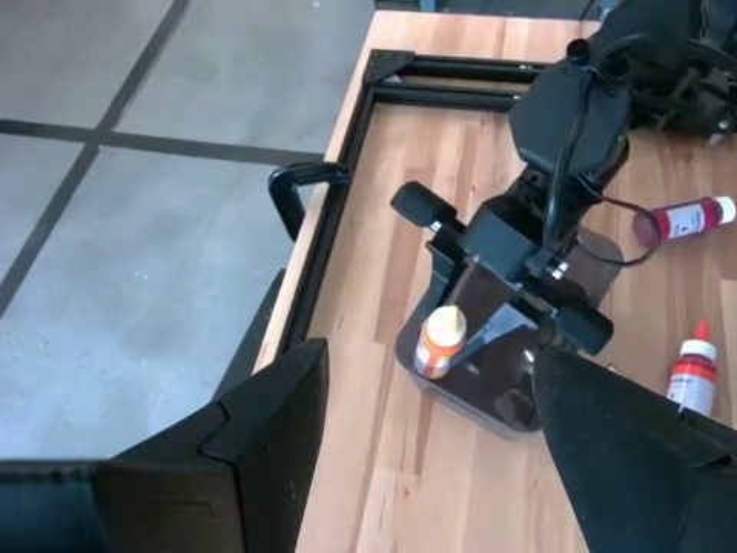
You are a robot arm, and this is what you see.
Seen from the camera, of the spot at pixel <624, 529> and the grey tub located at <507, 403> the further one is the grey tub located at <507, 403>.
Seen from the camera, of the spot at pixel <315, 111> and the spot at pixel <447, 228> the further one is the spot at pixel <315, 111>.
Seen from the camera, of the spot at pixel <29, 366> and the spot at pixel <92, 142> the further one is the spot at pixel <92, 142>.
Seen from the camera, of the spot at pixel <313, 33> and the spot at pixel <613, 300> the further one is the spot at pixel <313, 33>.
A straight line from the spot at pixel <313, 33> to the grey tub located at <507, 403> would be 207 cm long.
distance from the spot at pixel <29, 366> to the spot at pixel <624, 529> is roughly 181 cm
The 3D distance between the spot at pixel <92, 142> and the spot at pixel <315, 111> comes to 87 cm.
